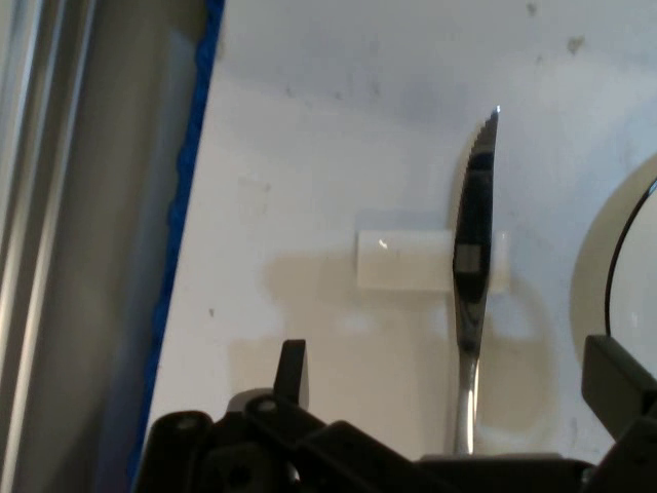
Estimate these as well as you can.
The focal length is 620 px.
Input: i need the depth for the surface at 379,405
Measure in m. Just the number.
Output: 0.323
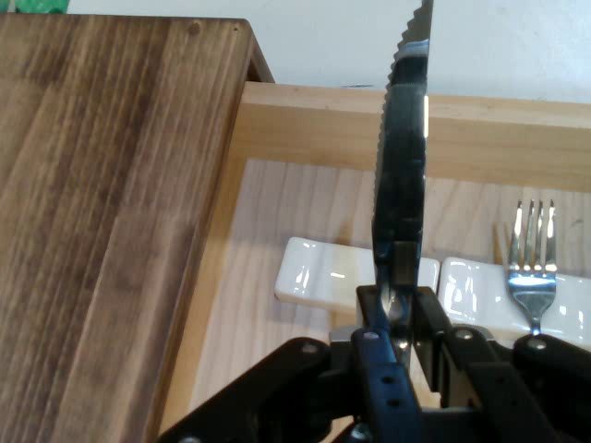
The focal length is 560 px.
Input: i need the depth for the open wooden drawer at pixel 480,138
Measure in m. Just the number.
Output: 0.345
